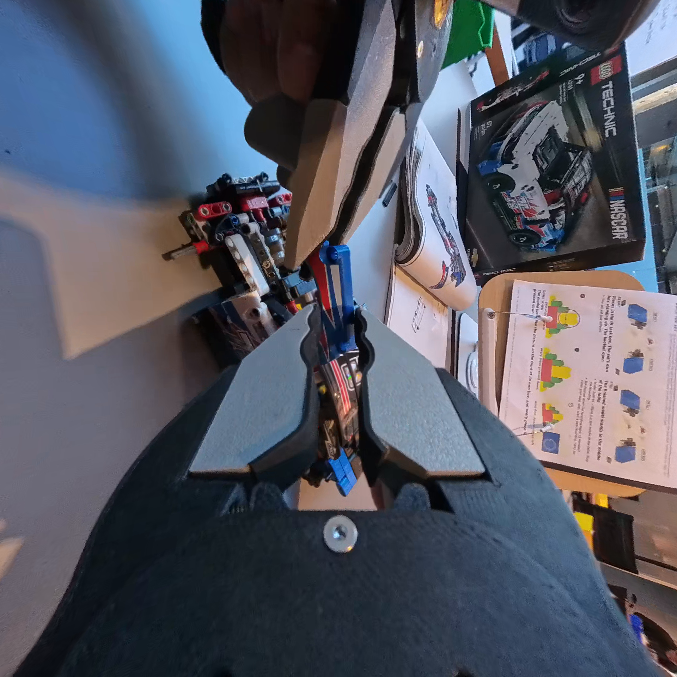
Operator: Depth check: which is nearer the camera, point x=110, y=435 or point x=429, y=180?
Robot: point x=110, y=435
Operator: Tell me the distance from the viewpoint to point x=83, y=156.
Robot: about 0.153 meters
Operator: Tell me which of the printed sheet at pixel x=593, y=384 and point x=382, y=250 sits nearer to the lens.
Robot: point x=382, y=250
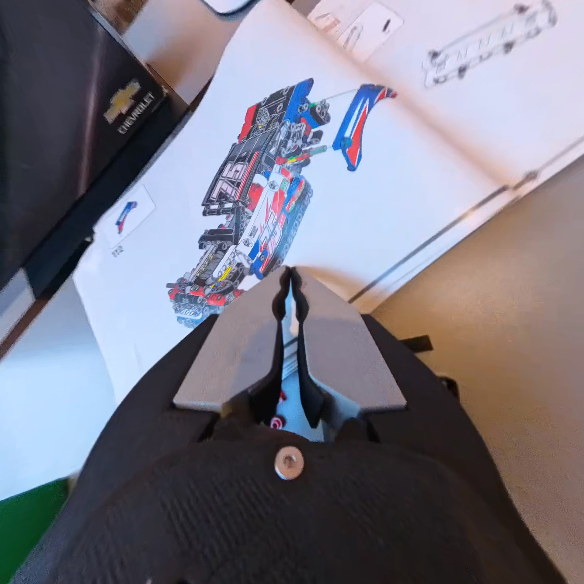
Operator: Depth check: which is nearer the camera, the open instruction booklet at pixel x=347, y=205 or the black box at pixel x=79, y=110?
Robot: the open instruction booklet
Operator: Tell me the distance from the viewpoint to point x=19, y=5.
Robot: about 0.151 meters
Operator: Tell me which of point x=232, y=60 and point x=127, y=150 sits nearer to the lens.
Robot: point x=232, y=60
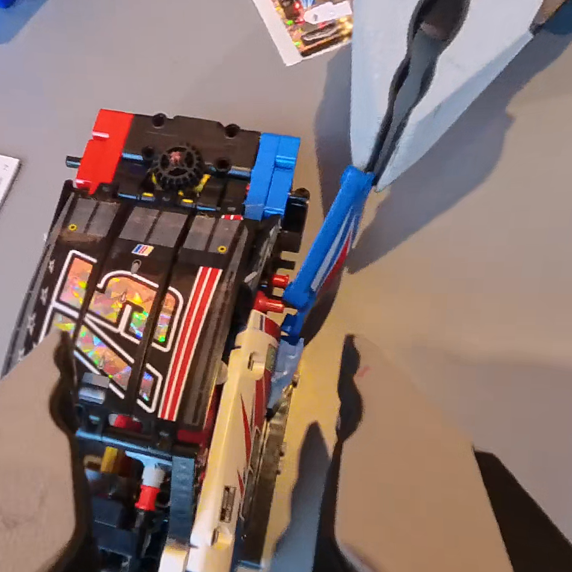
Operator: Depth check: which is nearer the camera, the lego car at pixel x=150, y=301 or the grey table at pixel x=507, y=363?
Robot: the lego car
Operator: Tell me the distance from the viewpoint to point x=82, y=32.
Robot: about 0.304 meters
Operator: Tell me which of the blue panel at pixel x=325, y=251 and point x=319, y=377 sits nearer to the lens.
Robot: the blue panel at pixel x=325, y=251
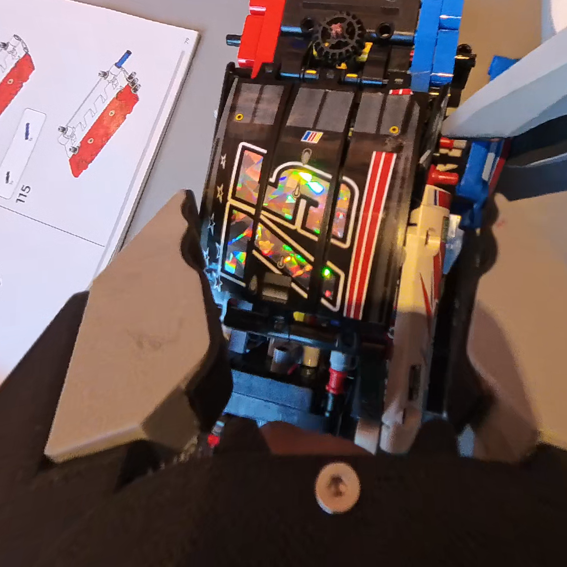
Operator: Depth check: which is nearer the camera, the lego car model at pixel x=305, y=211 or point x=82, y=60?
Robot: the lego car model at pixel x=305, y=211
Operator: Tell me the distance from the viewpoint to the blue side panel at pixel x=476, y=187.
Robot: about 0.124 meters
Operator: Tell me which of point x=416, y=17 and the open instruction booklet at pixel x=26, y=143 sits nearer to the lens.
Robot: point x=416, y=17
